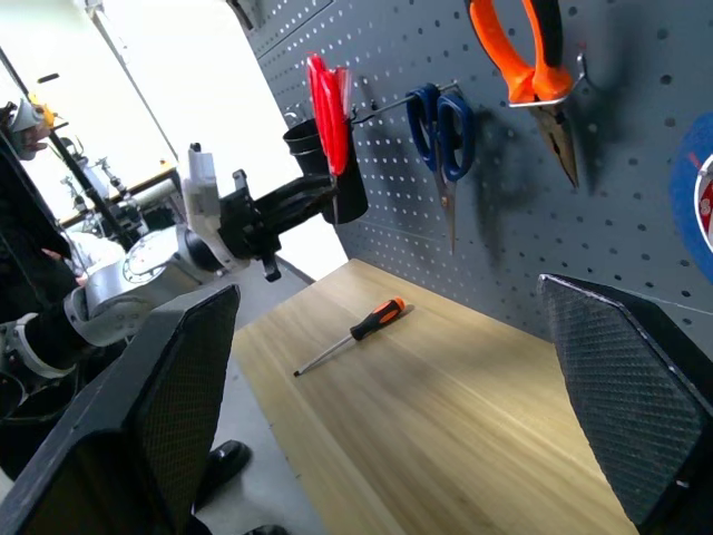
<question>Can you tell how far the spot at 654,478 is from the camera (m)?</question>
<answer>That's 0.07 m.</answer>
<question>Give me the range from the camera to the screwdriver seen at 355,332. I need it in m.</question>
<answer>It's roughly 0.62 m from the lens.</answer>
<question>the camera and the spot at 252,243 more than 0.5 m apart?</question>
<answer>No</answer>
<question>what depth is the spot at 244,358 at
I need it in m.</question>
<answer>Maybe 0.71 m.</answer>
